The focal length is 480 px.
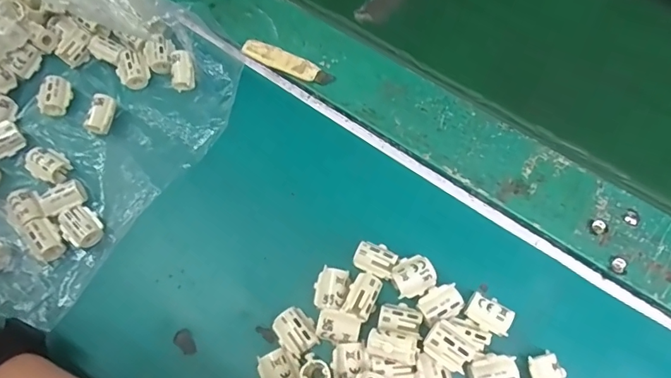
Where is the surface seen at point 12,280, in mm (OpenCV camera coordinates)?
(-175, 50, 260)

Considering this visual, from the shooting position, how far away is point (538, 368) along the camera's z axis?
0.23 meters

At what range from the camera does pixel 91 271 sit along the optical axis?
265mm

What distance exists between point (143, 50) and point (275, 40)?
8.3 cm

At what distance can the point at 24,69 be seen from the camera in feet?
0.98

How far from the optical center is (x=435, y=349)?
0.744ft

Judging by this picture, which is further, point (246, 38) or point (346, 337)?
point (246, 38)

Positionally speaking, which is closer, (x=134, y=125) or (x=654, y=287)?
(x=654, y=287)

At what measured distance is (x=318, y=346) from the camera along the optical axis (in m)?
0.25

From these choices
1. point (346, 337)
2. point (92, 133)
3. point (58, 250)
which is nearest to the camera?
point (346, 337)

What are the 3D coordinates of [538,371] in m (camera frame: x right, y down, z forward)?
(0.098, 0.088, 0.231)

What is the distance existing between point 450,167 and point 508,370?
0.370ft

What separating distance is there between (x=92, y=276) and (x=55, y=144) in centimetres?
8.8

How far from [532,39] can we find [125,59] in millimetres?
265

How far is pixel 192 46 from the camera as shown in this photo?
28.7 centimetres

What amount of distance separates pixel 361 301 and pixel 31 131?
0.742 feet

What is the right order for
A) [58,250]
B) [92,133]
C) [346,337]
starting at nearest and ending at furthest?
[346,337], [58,250], [92,133]

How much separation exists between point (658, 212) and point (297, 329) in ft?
0.68

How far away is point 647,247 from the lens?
259mm

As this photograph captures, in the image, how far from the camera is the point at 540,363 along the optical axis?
0.762 feet

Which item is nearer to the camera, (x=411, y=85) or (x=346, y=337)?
(x=346, y=337)

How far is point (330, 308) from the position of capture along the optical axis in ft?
0.80

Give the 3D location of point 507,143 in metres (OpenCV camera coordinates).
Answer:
(0.102, -0.027, 0.285)
